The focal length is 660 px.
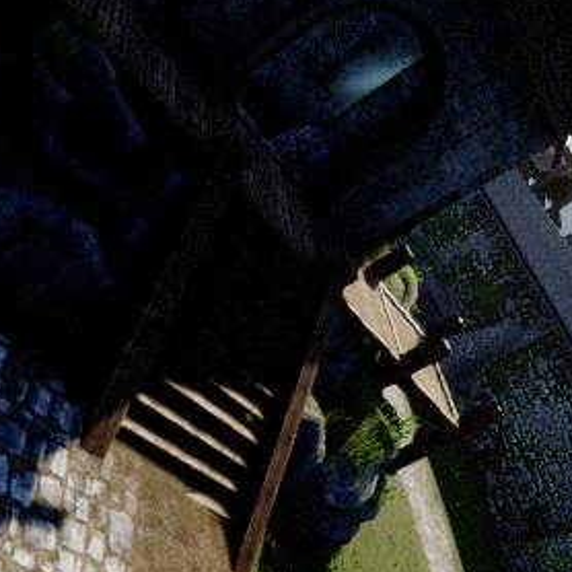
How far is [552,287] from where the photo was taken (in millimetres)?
37634

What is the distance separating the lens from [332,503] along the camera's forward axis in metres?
11.5

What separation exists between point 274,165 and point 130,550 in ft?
25.5

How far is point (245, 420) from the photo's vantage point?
9888mm

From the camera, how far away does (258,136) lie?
12.8m

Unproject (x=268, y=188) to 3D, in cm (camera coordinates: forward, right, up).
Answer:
(1170, -26, 168)

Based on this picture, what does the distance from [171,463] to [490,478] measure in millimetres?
28705

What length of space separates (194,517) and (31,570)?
2.82 m

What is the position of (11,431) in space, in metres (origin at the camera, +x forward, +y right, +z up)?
(6.80, -2.75, -1.49)

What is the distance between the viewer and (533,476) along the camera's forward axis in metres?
32.1

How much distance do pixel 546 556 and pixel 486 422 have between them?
55.8 ft

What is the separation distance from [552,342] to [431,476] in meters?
14.4

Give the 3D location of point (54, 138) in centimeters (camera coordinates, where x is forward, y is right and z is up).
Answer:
(761, -254, 161)

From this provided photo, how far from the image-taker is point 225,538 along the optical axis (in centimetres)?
909

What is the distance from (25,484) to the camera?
21.6ft

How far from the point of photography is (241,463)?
954 cm

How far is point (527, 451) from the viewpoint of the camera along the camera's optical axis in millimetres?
33095
